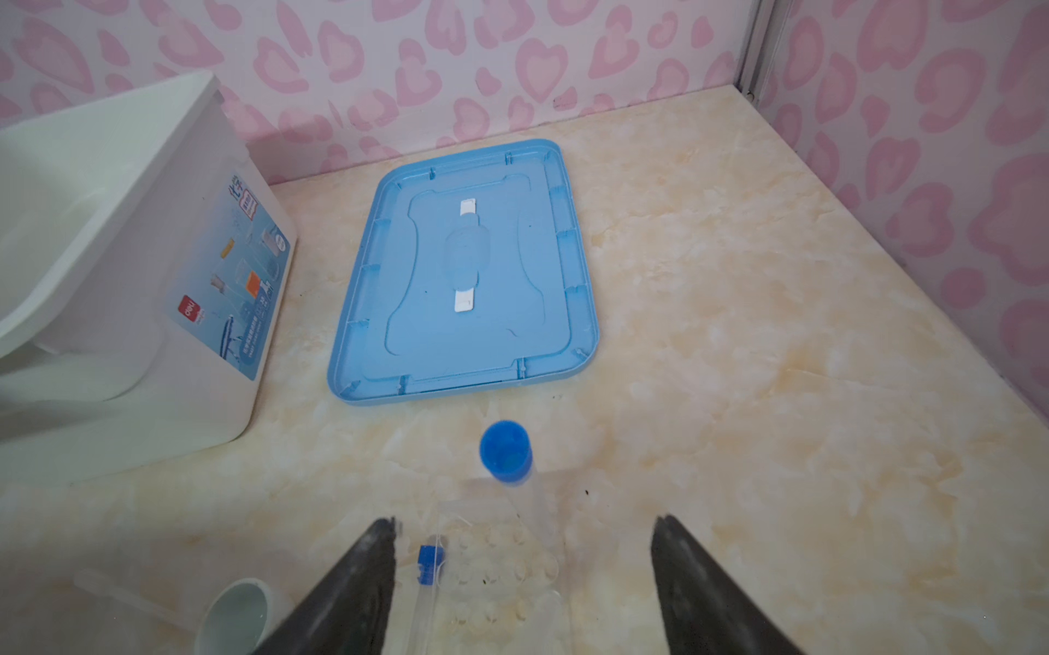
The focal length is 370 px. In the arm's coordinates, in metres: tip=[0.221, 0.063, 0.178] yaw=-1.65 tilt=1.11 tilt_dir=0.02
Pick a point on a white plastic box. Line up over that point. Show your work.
White plastic box: pixel (113, 227)
Going straight down, the gripper lands at: (569, 585)
Gap right in the image ~ -0.255 m
Gap up in the image ~ 0.168 m
Image right, in the arm's axes = (cos(yaw), sin(yaw)) = (cos(-1.65), sin(-1.65)) = (-0.079, -0.997)
Image up, in the arm's axes = (-sin(yaw), cos(yaw)) = (0.997, -0.079)
Move = gap right * image right + gap up * image up = -0.255 * (-0.079, -0.997) + 0.168 * (0.997, -0.079) = (0.188, 0.241) m
Target = tip + move = (0.221, 0.063) + (0.188, 0.241) = (0.409, 0.304) m
Distance to move = sqrt(0.188**2 + 0.241**2) = 0.306 m
Lined up before the move (within 0.02 m)? 0.306 >= 0.02, so no
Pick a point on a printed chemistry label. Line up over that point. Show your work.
Printed chemistry label: pixel (233, 272)
Going straight down, the gripper lands at: (569, 585)
Gap right in the image ~ -0.285 m
Gap up in the image ~ 0.226 m
Image right, in the arm's axes = (cos(yaw), sin(yaw)) = (cos(-1.65), sin(-1.65)) = (-0.079, -0.997)
Image up, in the arm's axes = (-sin(yaw), cos(yaw)) = (0.997, -0.079)
Move = gap right * image right + gap up * image up = -0.285 * (-0.079, -0.997) + 0.226 * (0.997, -0.079) = (0.248, 0.266) m
Target = tip + move = (0.221, 0.063) + (0.248, 0.266) = (0.469, 0.329) m
Distance to move = sqrt(0.248**2 + 0.266**2) = 0.364 m
Lined up before the move (within 0.02 m)? 0.364 >= 0.02, so no
